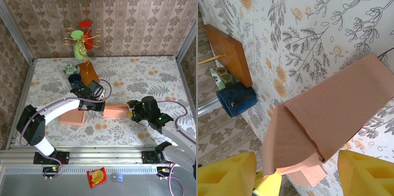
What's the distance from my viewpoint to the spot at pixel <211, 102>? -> Around 0.860 m.
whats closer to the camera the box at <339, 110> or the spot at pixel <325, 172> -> The box at <339, 110> is the nearer one.
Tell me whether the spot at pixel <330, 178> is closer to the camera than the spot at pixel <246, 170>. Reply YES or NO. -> NO
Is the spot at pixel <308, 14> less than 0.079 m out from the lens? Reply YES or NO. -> NO
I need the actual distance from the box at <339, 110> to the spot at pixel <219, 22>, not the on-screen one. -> ~0.423 m
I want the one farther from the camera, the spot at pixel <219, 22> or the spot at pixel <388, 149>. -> The spot at pixel <219, 22> lies farther out.
